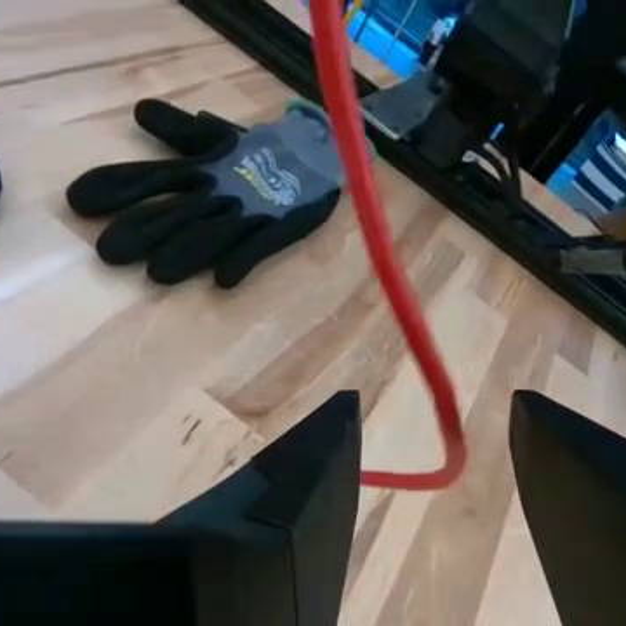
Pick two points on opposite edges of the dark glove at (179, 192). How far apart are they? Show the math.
True size ~ 17.2 cm
Endpoints: (68, 189), (338, 198)
Size in pixels = sqrt((338 - 68)**2 + (198 - 189)**2) = 270 px
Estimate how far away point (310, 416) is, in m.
0.092
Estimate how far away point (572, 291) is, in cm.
48.8
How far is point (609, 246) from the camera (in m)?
0.464
